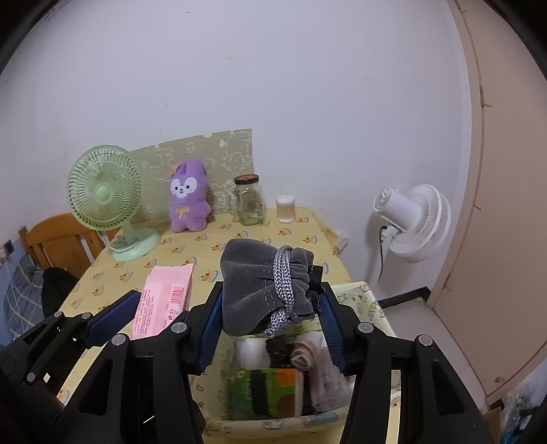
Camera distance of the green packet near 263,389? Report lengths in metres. Around 0.162 m
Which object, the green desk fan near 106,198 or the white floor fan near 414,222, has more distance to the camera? The white floor fan
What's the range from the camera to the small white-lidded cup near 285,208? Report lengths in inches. Around 23.7 in
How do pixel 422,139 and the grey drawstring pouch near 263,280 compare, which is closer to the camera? The grey drawstring pouch near 263,280
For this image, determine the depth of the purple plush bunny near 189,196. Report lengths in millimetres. Around 574 mm
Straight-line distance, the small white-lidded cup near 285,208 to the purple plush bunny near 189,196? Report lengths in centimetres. Around 28.4 cm
